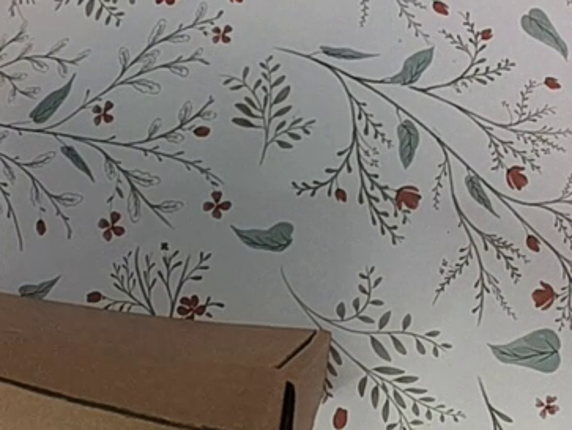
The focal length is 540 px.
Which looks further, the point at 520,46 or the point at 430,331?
the point at 520,46

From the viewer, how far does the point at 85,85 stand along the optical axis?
27.6 centimetres

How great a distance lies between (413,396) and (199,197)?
134 millimetres

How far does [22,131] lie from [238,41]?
0.432 ft

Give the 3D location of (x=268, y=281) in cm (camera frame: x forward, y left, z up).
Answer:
(24.0, 0.8, -3.0)

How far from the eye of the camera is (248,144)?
256 mm

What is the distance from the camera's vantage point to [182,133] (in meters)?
0.262

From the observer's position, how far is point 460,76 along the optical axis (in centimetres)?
24.9

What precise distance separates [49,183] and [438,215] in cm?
19.7

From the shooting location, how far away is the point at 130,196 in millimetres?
258

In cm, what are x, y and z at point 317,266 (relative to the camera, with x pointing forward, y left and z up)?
(23.8, -1.4, -2.3)

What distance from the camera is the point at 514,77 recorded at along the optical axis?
0.245 meters

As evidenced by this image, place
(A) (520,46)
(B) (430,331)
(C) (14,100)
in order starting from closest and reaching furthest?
(B) (430,331)
(A) (520,46)
(C) (14,100)

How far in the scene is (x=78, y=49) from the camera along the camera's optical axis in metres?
0.283

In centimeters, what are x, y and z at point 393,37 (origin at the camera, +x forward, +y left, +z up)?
(25.8, -5.5, 8.9)

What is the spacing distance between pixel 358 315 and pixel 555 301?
9.0cm

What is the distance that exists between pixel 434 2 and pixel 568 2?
77mm

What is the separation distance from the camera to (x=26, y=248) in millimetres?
260

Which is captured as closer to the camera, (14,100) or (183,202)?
(183,202)

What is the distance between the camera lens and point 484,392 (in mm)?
216

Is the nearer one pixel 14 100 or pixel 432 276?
pixel 432 276

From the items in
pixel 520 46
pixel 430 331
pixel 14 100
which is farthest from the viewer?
pixel 14 100

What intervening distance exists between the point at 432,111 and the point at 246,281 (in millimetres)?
118
